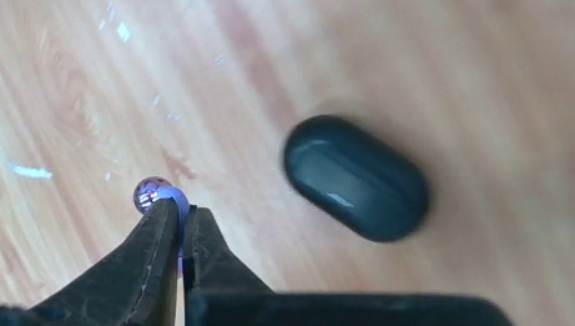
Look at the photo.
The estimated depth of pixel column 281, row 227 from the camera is 10.5 inches.
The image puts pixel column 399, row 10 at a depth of 9.0 inches.
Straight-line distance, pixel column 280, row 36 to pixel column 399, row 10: 2.0 inches.
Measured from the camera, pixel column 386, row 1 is 9.0 inches away.
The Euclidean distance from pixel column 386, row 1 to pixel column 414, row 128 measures 2.1 inches.
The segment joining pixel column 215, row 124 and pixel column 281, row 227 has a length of 2.4 inches.
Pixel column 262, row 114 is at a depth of 10.0 inches.
